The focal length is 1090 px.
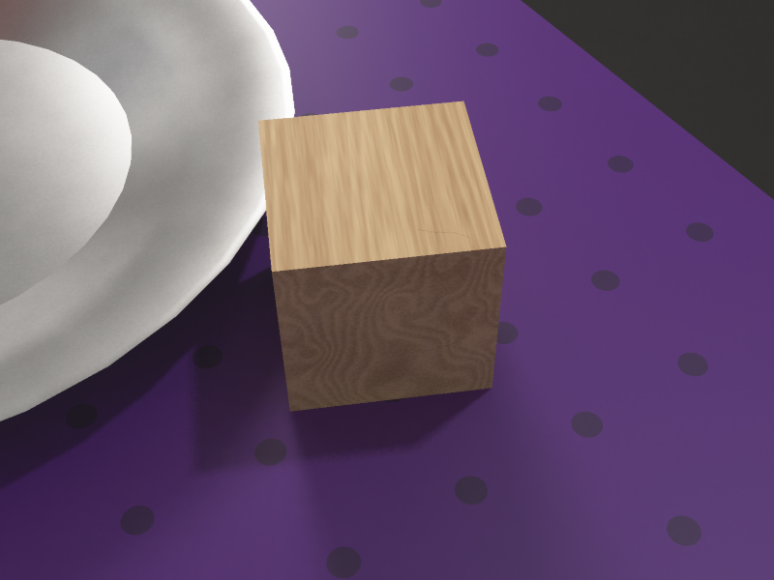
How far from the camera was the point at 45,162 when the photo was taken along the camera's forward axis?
34.3 cm

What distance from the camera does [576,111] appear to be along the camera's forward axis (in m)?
0.363

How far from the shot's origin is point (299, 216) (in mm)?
255

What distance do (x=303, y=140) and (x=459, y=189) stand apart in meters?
0.042

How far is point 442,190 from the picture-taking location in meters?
0.260

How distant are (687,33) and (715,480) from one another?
1445 mm

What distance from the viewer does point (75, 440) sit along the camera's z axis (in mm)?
278

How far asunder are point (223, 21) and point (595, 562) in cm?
21.8

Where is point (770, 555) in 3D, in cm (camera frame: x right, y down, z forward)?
(8.9, 6.2, 25.4)

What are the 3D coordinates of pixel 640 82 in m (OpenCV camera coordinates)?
(0.355, -0.290, 1.524)

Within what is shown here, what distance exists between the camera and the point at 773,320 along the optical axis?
302mm

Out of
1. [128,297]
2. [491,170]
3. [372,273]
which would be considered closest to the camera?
[372,273]

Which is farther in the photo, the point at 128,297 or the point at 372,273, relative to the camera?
the point at 128,297

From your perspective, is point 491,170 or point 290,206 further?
point 491,170

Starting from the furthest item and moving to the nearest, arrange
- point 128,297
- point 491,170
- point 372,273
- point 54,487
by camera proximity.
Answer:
point 491,170
point 128,297
point 54,487
point 372,273

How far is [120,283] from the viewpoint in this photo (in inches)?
11.66

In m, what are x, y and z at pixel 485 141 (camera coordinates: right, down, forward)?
(0.032, -0.048, 0.354)

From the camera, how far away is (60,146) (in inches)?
13.71

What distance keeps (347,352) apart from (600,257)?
0.300 feet

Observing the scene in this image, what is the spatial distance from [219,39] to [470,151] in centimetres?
13.1

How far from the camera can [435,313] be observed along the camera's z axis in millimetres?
262

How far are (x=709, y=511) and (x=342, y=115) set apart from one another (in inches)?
5.26
